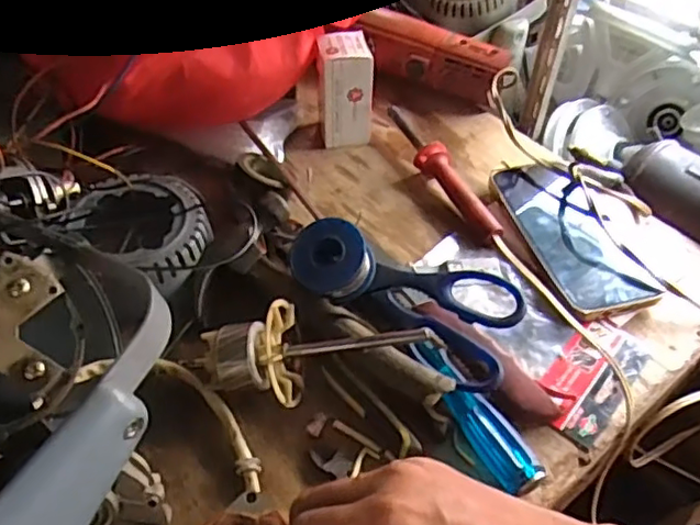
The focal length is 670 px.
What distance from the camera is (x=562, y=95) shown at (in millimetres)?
849

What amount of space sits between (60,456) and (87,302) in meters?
0.166

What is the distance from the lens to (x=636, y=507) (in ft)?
2.021

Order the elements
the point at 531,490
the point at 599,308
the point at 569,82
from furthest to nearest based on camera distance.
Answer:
the point at 569,82 > the point at 599,308 > the point at 531,490

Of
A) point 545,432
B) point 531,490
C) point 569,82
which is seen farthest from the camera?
point 569,82

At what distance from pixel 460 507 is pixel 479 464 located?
14.5 centimetres

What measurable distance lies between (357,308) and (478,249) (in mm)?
127

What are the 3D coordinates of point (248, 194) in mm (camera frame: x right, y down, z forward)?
(-83, -56, 550)

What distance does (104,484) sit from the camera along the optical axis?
0.301 metres

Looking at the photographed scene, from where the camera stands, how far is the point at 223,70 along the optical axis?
20.60 inches

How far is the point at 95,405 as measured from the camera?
29.8cm

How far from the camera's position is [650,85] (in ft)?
2.614

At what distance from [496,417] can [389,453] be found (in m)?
0.071

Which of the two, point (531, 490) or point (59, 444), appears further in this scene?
point (531, 490)

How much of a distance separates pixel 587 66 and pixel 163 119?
1.731 ft

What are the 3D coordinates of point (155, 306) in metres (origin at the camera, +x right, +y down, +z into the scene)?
(-0.098, 0.023, 0.337)

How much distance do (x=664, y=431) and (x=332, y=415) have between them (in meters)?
0.335

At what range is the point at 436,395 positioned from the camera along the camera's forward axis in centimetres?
41.8

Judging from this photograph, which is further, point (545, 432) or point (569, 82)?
point (569, 82)

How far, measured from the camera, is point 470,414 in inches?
16.53

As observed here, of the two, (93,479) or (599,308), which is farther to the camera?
(599,308)

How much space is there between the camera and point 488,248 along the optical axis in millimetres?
543

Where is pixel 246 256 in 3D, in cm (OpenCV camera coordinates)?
(-7.5, -0.4, 48.6)
